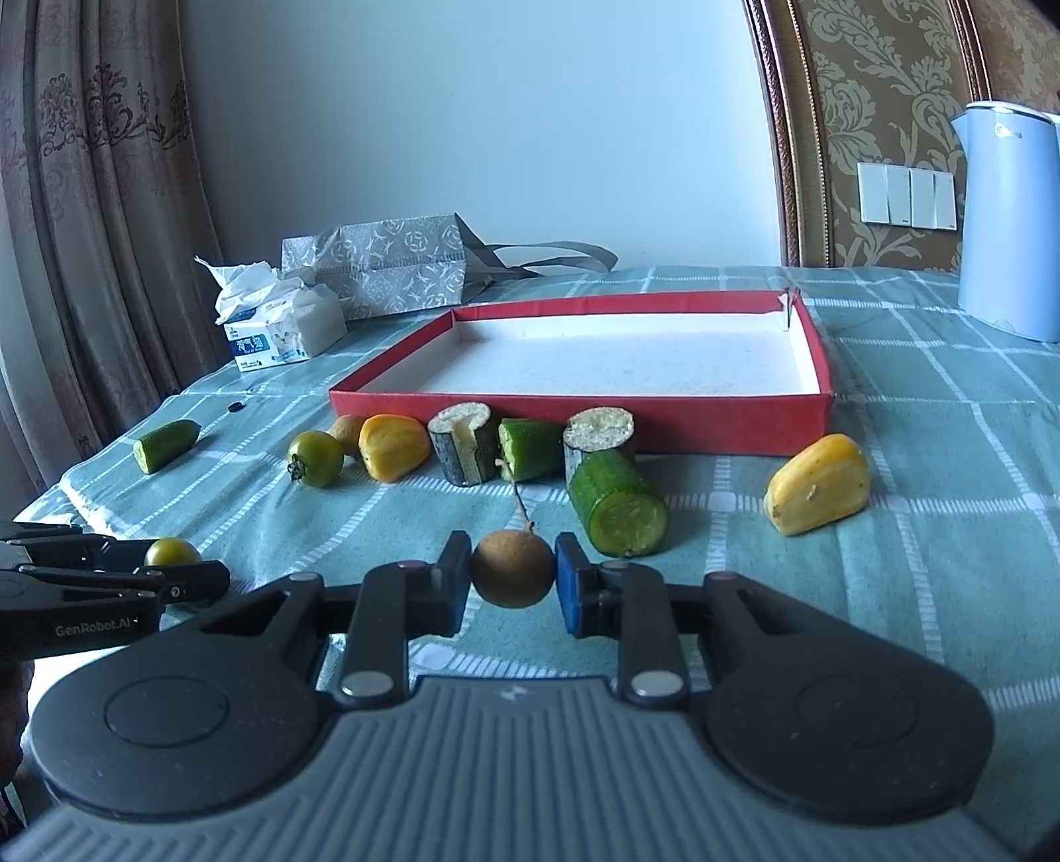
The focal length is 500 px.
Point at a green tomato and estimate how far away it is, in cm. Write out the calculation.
Position in the image: (315, 456)
Endpoints: (316, 430), (316, 487)
Size in the image = 487 - 430 = 57 px
Real size: about 3.4 cm
Depth = focal length * real size / size in the image = 500 * 3.4 / 57 = 29.8 cm
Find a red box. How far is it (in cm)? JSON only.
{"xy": [712, 369], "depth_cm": 32.0}
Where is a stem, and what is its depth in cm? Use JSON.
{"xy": [498, 462], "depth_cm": 25.5}
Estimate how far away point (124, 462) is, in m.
0.393
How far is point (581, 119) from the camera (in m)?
0.687
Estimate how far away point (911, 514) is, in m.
0.164
